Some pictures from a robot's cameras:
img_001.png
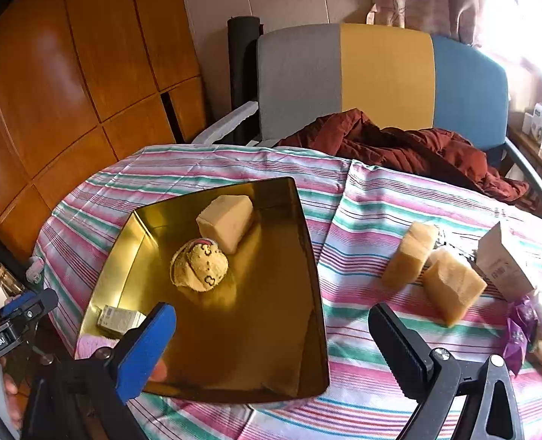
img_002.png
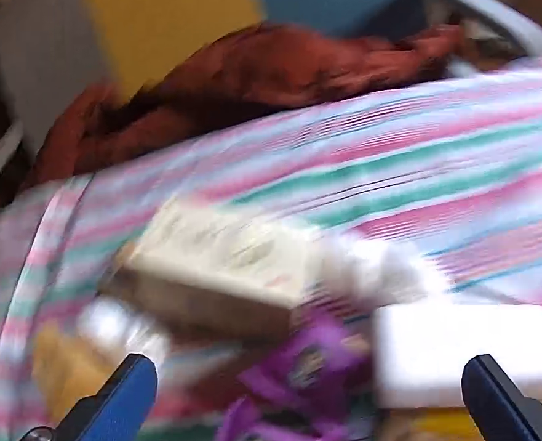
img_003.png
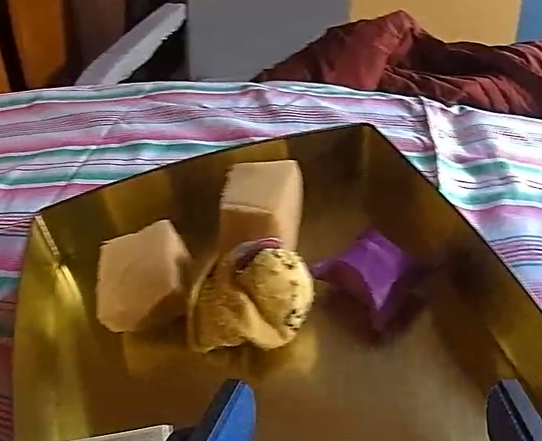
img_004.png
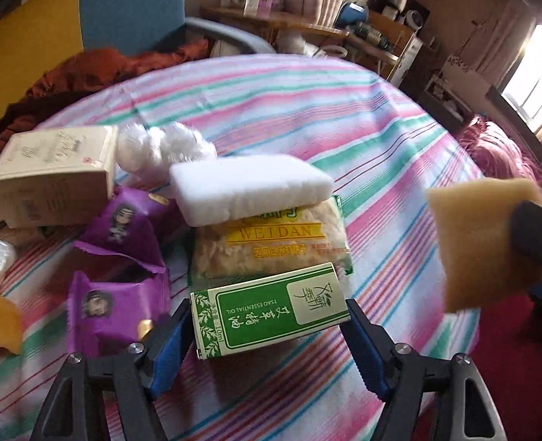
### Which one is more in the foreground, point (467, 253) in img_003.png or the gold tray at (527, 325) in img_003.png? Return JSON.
{"value": "gold tray at (527, 325) in img_003.png"}

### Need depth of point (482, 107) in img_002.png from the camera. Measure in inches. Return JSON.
{"value_in": 12}

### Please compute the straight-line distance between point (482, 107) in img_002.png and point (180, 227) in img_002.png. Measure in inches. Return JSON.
{"value_in": 12}

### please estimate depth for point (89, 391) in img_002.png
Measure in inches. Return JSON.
{"value_in": 7}

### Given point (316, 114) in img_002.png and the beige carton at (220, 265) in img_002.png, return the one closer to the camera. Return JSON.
{"value": "beige carton at (220, 265) in img_002.png"}

